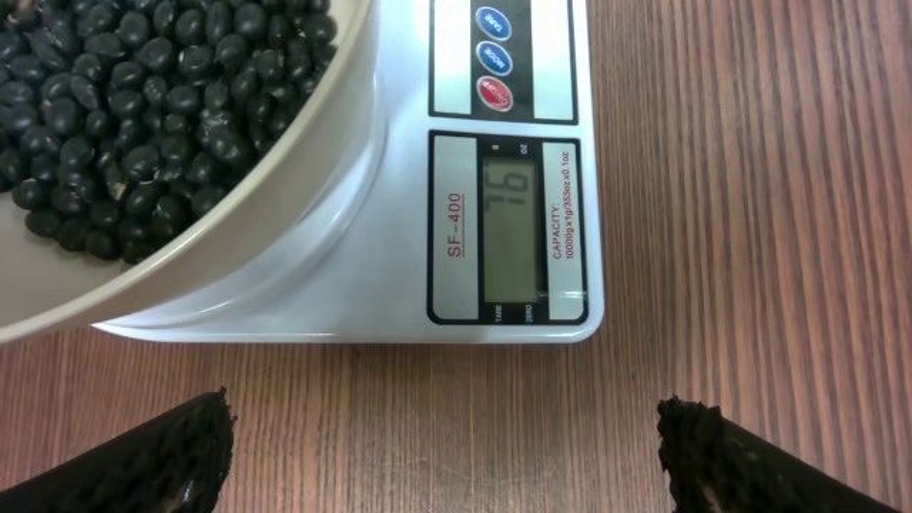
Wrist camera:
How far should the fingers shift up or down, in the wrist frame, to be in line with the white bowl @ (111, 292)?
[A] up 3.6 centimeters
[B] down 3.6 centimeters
A
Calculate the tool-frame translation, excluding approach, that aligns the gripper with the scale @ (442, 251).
Left 0.4 centimeters, then up 0.5 centimeters.
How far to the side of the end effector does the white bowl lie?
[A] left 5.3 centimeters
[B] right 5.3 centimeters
A
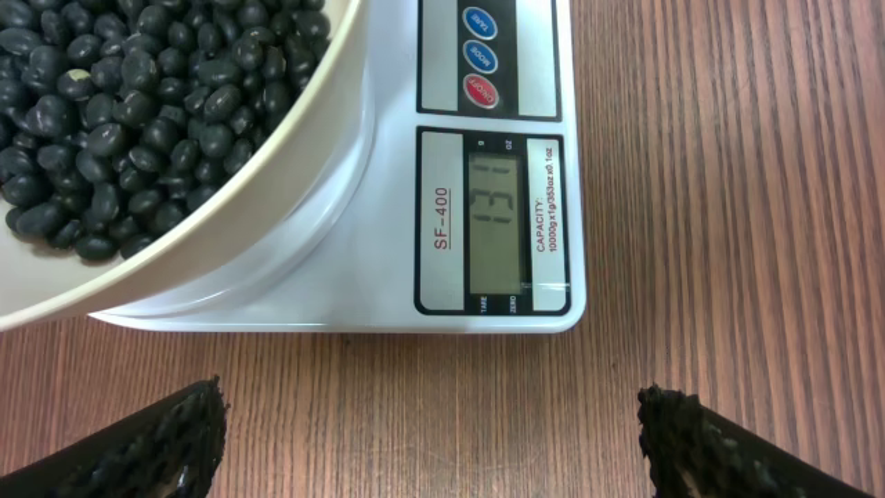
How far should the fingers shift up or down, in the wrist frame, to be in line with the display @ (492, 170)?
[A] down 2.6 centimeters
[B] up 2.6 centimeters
B
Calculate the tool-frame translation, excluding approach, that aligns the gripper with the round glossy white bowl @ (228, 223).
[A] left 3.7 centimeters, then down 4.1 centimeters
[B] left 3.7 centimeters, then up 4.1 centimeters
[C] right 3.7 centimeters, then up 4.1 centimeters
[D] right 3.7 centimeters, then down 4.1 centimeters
B
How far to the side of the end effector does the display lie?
Right 1.9 centimeters.
